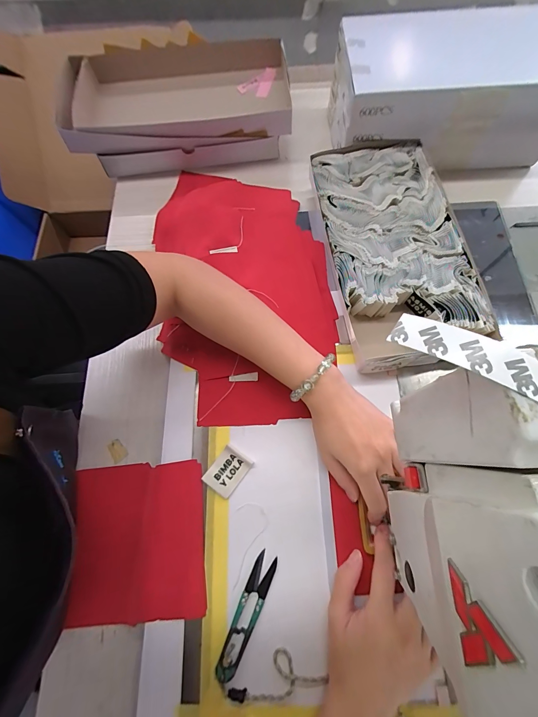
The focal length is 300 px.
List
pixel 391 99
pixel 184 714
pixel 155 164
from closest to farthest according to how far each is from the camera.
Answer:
pixel 184 714 → pixel 391 99 → pixel 155 164

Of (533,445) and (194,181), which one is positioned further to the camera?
(194,181)

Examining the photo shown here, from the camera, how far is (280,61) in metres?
0.492

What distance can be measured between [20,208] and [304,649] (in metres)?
0.897

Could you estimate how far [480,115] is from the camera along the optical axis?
38.6 cm

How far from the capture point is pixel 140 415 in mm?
375

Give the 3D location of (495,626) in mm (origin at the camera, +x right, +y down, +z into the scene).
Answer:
(85, 100, 115)

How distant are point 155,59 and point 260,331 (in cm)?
49.0

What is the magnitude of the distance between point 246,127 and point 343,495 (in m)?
0.503

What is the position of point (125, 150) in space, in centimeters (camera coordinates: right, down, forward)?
(-21.1, -30.7, 44.3)

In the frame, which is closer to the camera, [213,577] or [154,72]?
[213,577]

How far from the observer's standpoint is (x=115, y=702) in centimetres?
30.2

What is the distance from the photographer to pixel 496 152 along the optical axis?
17.41 inches

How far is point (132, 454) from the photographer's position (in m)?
0.367

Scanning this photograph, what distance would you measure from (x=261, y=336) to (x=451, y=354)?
0.207m

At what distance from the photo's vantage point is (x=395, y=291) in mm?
354

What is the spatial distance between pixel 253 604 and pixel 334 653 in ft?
0.268

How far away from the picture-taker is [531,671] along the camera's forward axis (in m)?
0.102

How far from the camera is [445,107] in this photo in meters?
0.377

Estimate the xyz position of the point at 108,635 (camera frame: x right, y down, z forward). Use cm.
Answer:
(-16.3, 28.1, 31.9)

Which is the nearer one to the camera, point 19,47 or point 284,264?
point 284,264

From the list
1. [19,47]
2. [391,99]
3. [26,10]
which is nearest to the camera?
[391,99]

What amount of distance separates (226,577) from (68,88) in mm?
649
